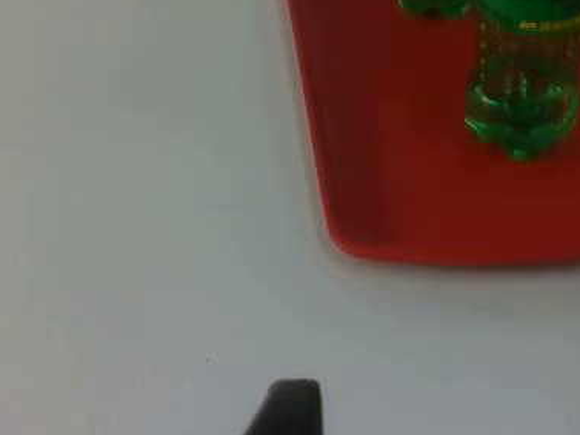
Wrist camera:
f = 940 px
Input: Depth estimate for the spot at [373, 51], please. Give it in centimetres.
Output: 57
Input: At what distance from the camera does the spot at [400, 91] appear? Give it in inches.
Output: 21
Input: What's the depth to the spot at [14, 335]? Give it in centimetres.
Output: 46
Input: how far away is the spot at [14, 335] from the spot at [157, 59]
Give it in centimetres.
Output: 20
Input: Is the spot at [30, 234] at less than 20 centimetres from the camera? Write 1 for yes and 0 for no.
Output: 0
